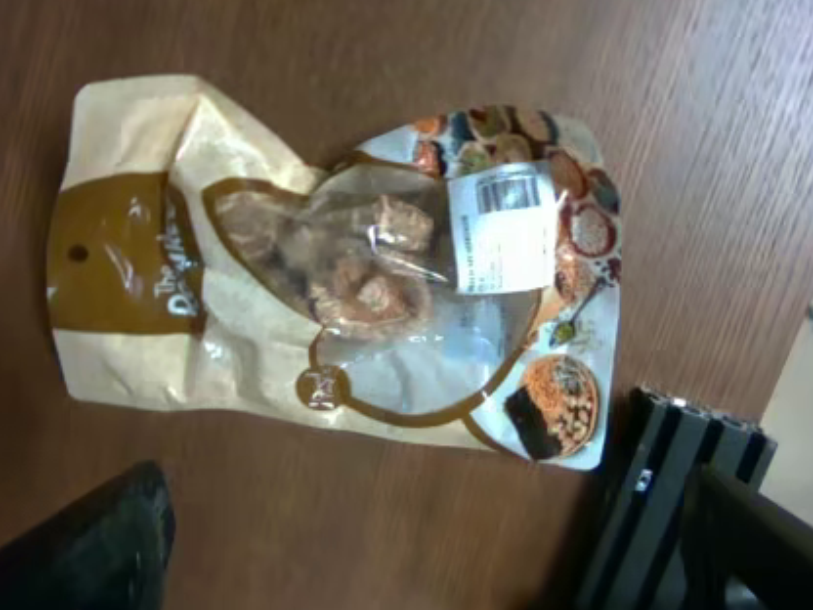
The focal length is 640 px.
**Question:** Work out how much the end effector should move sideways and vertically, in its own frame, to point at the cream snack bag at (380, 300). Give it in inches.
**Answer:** left by 0.8 inches / down by 1.8 inches

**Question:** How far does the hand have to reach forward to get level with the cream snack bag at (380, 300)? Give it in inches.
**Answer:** roughly 5.9 inches

